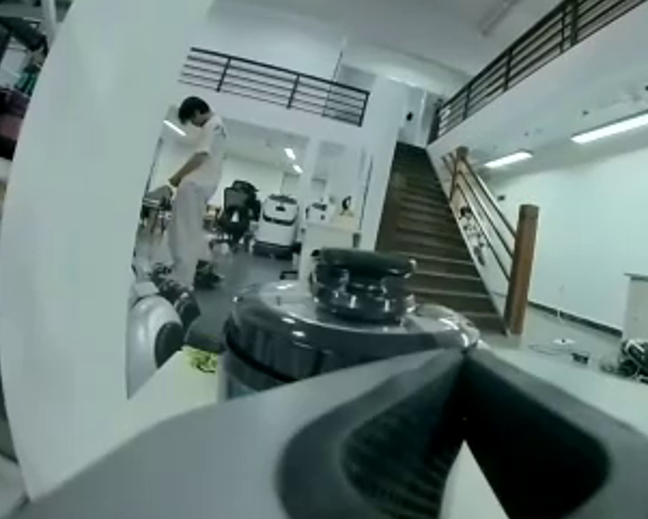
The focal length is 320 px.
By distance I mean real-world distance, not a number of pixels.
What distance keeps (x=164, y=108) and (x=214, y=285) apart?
2.681 meters

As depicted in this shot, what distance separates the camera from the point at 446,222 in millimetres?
4246

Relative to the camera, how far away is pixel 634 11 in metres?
1.152

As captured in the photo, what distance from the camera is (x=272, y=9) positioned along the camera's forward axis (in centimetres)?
608.8

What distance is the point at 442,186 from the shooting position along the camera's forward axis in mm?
5148

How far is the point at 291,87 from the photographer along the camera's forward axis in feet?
20.924

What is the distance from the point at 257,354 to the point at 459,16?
23.150 feet

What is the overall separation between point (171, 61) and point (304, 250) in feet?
6.956

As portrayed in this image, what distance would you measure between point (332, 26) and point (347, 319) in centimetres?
781.1

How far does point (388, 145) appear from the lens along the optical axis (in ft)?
8.430

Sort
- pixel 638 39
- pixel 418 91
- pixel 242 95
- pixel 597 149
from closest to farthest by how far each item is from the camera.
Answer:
pixel 638 39
pixel 597 149
pixel 242 95
pixel 418 91

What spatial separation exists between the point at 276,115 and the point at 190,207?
4225mm

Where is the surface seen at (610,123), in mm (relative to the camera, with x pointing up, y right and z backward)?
(1270, 2691, -2092)

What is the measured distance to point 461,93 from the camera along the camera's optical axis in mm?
5011

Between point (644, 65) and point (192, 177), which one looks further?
point (192, 177)

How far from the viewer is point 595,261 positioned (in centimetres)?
291.5

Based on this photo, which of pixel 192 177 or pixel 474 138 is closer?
pixel 192 177

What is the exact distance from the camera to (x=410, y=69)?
264.34 inches

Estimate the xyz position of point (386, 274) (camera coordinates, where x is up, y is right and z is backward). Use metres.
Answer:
(-0.015, 0.057, -0.308)

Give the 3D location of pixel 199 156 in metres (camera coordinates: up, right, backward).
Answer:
(0.800, -1.064, -2.728)

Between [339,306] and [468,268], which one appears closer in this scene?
[339,306]

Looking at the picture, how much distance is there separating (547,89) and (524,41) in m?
1.326

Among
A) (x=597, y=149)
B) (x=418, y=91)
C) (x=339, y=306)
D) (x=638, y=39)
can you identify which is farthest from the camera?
(x=418, y=91)
